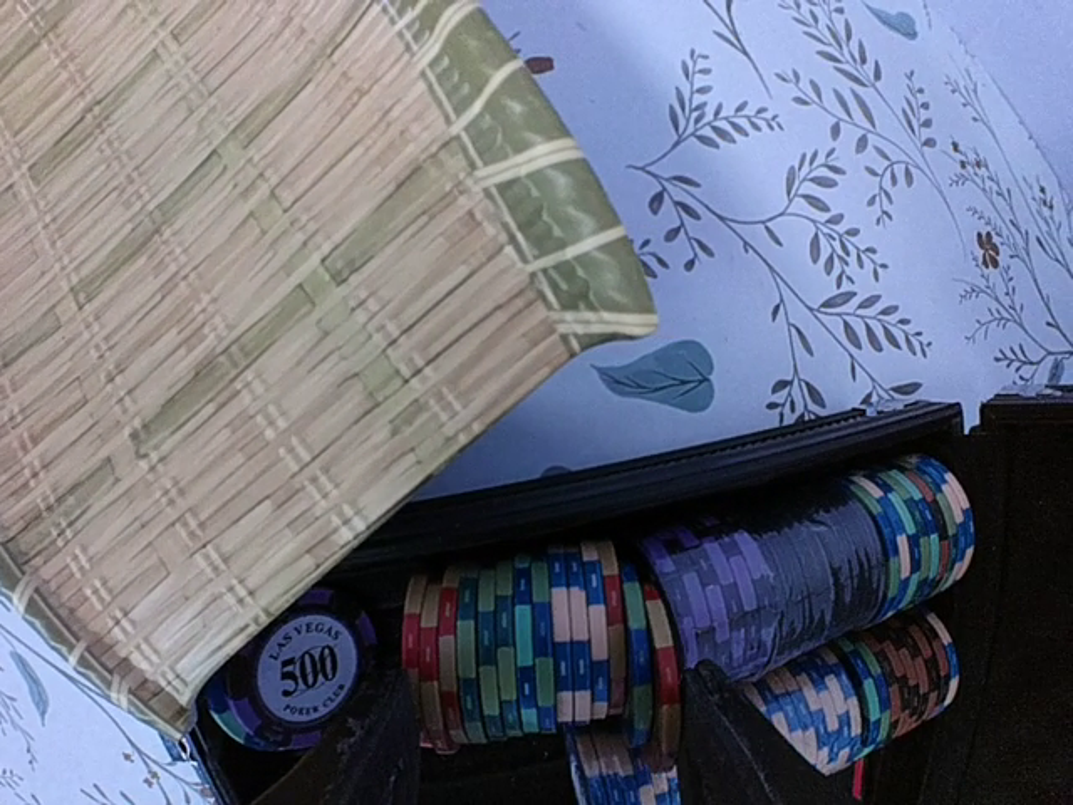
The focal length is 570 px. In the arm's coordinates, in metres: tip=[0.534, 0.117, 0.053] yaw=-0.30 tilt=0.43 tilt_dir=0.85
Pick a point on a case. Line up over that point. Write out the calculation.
Case: at (671, 470)
Going straight down, the gripper lands at: (545, 685)
Offset right in the image: about 0.031 m
Offset up in the image: about 0.036 m
Image right, in the arm's axes = (cos(yaw), sin(yaw)) = (cos(-0.30), sin(-0.30)) = (0.955, -0.296)
Image up, in the arm's axes = (-sin(yaw), cos(yaw)) = (0.296, 0.955)
Move = offset right * image right + offset up * image up = 0.031 * (0.955, -0.296) + 0.036 * (0.296, 0.955) = (0.040, 0.025) m
Target = tip + move = (0.534, 0.117) + (0.040, 0.025) = (0.574, 0.142) m
Distance to move = sqrt(0.040^2 + 0.025^2) = 0.047 m
Lined up already (within 0.02 m)? 0.047 >= 0.02, so no
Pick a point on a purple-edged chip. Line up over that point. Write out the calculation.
Purple-edged chip: at (307, 675)
Going straight down, the gripper lands at: (545, 685)
Offset right in the image: about -0.048 m
Offset up in the image: about -0.005 m
Image right, in the arm's axes = (cos(yaw), sin(yaw)) = (cos(-0.30), sin(-0.30)) = (0.955, -0.296)
Image up, in the arm's axes = (-sin(yaw), cos(yaw)) = (0.296, 0.955)
Move = offset right * image right + offset up * image up = -0.048 * (0.955, -0.296) + (-0.005) * (0.296, 0.955) = (-0.047, 0.009) m
Target = tip + move = (0.534, 0.117) + (-0.047, 0.009) = (0.487, 0.126) m
Distance to move = sqrt((-0.047)^2 + 0.009^2) = 0.048 m
Lined up already (within 0.02 m)? 0.048 >= 0.02, so no
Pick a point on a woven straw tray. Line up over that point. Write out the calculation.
Woven straw tray: at (252, 302)
Going straight down, the gripper lands at: (545, 685)
Offset right in the image: about -0.051 m
Offset up in the image: about 0.071 m
Image right, in the arm's axes = (cos(yaw), sin(yaw)) = (cos(-0.30), sin(-0.30)) = (0.955, -0.296)
Image up, in the arm's axes = (-sin(yaw), cos(yaw)) = (0.296, 0.955)
Move = offset right * image right + offset up * image up = -0.051 * (0.955, -0.296) + 0.071 * (0.296, 0.955) = (-0.028, 0.083) m
Target = tip + move = (0.534, 0.117) + (-0.028, 0.083) = (0.506, 0.200) m
Distance to move = sqrt((-0.028)^2 + 0.083^2) = 0.088 m
Lined up already (within 0.02 m)? 0.088 >= 0.02, so no
